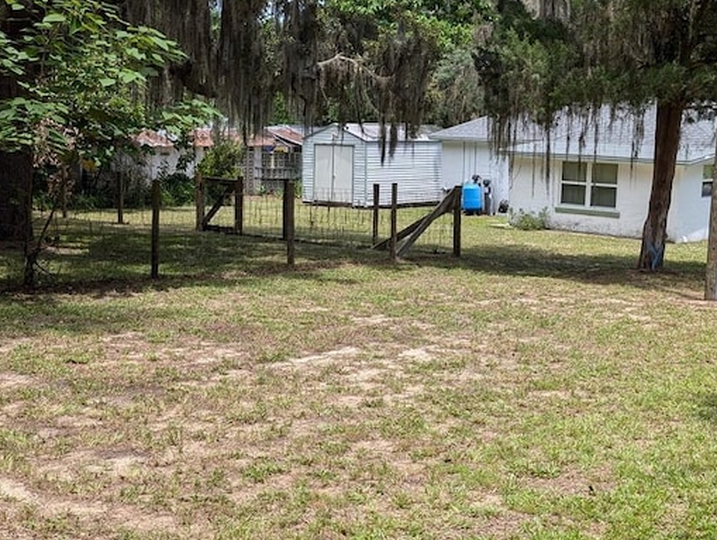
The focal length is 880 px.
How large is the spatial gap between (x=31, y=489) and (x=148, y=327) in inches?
162

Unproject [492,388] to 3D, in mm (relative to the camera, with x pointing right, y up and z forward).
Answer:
(980, -866, 6402)

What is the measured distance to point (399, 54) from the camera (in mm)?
15469

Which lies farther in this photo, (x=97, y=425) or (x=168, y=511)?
(x=97, y=425)

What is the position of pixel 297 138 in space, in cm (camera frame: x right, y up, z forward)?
(-254, 550, 3697)

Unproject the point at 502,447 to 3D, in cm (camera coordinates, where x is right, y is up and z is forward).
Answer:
(83, -102, 502)

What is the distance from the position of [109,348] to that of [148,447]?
2684 mm

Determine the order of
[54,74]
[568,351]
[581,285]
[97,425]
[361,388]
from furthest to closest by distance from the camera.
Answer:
[581,285]
[54,74]
[568,351]
[361,388]
[97,425]

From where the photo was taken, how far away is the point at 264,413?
223 inches

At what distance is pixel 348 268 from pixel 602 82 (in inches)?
179

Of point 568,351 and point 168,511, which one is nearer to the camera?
point 168,511

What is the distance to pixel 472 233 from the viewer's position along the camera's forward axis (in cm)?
2072

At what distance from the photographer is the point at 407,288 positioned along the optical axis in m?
11.4

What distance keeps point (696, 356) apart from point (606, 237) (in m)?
13.3

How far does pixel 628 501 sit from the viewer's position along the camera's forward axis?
13.7 feet

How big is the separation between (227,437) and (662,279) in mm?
9281

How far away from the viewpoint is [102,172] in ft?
89.3

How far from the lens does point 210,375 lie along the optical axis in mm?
6651

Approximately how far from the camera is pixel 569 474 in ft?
15.1

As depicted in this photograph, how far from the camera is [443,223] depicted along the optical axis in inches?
794

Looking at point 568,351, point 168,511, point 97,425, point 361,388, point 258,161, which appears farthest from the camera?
point 258,161

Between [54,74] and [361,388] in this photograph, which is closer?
[361,388]

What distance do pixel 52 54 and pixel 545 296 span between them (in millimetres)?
6343
